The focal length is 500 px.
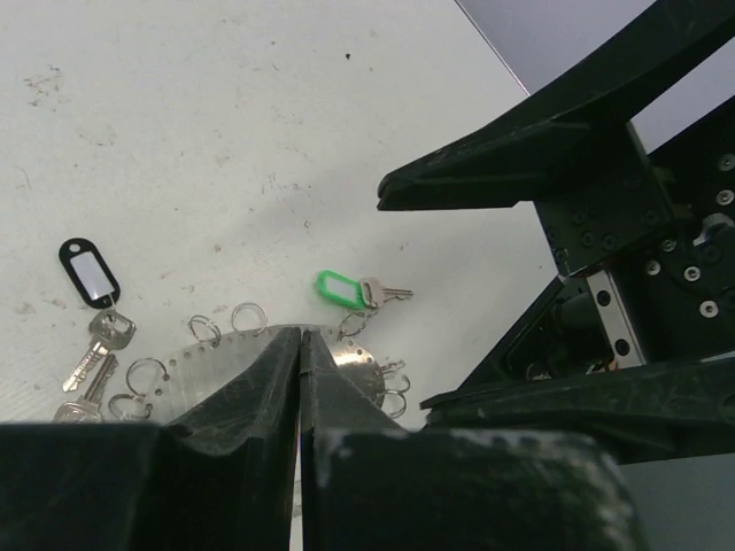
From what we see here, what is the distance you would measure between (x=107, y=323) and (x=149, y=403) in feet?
0.178

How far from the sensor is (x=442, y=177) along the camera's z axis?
0.183 metres

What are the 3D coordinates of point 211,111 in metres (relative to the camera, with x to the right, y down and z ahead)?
(-0.122, -0.128, 0.380)

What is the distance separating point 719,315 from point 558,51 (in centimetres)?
60.0

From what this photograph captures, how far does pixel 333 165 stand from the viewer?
42.6 centimetres

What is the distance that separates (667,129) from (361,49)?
0.390m

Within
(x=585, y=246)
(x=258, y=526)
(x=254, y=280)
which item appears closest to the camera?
(x=258, y=526)

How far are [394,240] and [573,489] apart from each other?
40.1 centimetres

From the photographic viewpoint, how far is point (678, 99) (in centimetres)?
61.4

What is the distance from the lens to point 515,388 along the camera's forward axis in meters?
0.153

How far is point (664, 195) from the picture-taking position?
17.6cm

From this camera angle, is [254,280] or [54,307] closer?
[54,307]

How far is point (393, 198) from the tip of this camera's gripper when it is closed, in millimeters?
68

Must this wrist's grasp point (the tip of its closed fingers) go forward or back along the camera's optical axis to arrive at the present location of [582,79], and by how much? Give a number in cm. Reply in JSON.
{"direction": "forward", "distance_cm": 2.1}

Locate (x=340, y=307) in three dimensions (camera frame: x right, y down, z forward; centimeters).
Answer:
(-2.1, 2.4, 37.5)

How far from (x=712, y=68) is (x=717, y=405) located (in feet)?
1.961

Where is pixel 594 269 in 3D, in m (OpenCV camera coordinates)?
(0.087, -0.002, 0.201)

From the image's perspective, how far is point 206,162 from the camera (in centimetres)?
36.0

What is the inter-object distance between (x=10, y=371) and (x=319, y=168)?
26.7 centimetres

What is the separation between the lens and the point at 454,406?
0.154m

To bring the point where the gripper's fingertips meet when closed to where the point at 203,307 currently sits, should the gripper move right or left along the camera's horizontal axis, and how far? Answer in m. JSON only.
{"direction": "left", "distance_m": 0.088}

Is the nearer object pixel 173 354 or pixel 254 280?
pixel 173 354

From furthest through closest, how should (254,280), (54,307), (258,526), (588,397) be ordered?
1. (254,280)
2. (54,307)
3. (588,397)
4. (258,526)

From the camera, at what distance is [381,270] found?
0.410 metres

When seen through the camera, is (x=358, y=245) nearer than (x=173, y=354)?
No

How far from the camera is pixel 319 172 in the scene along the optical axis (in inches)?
16.31

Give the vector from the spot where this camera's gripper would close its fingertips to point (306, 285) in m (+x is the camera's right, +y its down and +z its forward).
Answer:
(-0.026, -0.012, 0.218)
